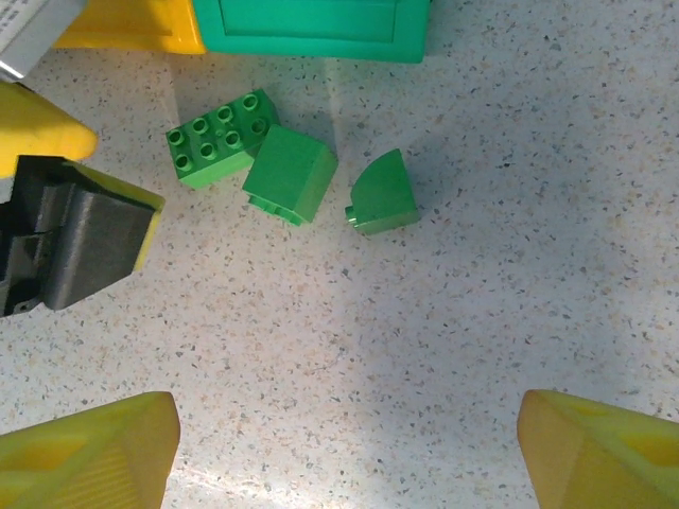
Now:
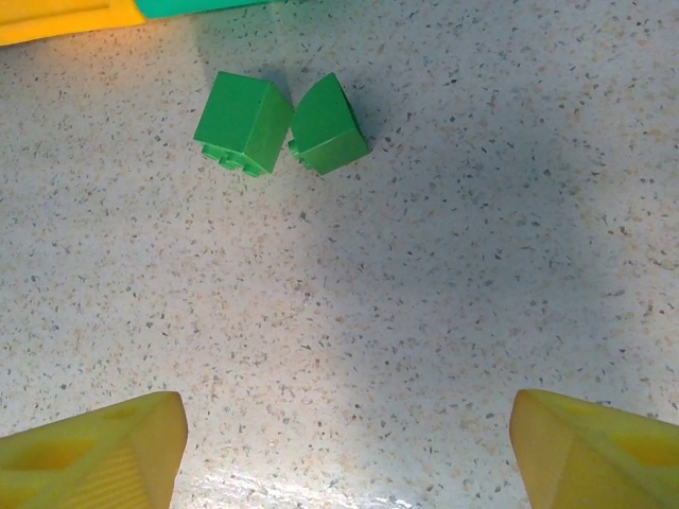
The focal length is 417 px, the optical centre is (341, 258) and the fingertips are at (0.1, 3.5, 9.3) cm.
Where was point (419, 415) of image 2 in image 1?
[437, 477]
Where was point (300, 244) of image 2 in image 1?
[340, 299]
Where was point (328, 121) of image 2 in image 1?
[388, 198]
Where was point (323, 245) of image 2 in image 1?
[362, 304]
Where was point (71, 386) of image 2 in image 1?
[93, 402]
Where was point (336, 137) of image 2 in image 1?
[395, 215]
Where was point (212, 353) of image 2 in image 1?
[242, 391]
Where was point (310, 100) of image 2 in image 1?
[372, 173]
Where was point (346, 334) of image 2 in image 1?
[376, 392]
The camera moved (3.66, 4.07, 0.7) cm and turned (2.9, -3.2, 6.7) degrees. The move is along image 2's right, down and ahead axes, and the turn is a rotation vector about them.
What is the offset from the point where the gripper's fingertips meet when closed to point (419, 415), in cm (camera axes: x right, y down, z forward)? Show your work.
In image 1: (437, 477)
Lens distortion: small
With the camera's turn undone = (437, 477) rotated by (-2.9, 3.2, -6.7) degrees = (492, 494)
Parallax in y = 494 − 415 = 79 px
Pixels from centre = 494 − 258 = 236 px
Depth = (focal length × move down − pixels from centre × move ahead) ÷ parallax = (417 × 4.07 − 236 × 0.7) ÷ 79 = (1697.19 − 165.2) ÷ 79 = 1531.99 ÷ 79 = 19.4 cm
Right of the camera = (x − centre x) × depth ÷ focal length = (419 − 341) × 19.4 ÷ 417 = 3.6 cm
Down from the camera = (y − centre y) × depth ÷ focal length = (415 − 258) × 19.4 ÷ 417 = 7.3 cm
Offset = (right, down, depth) − fingertips = (3.6, 7.3, 19.4) − (0.1, 3.5, 9.3) = (3.5, 3.8, 10.1) cm
Between the fingers? no
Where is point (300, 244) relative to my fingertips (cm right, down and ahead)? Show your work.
In image 1: (340, 299)
Lens distortion: small
With the camera's turn undone = (340, 299) rotated by (-2.9, 3.2, -6.7) degrees = (369, 319)
Parallax in y = 319 − 244 = 75 px
Pixels from centre = 319 − 258 = 61 px
Depth = (focal length × move down − pixels from centre × move ahead) ÷ parallax = (417 × 4.07 − 61 × 0.7) ÷ 75 = (1697.19 − 42.7) ÷ 75 = 1654.49 ÷ 75 = 22.1 cm
Right of the camera = (x − centre x) × depth ÷ focal length = (300 − 341) × 22.1 ÷ 417 = -2.2 cm
Down from the camera = (y − centre y) × depth ÷ focal length = (244 − 258) × 22.1 ÷ 417 = -0.7 cm
Offset = (right, down, depth) − fingertips = (-2.2, -0.7, 22.1) − (0.1, 3.5, 9.3) = (-2.3, -4.2, 12.8) cm
Between the fingers? no
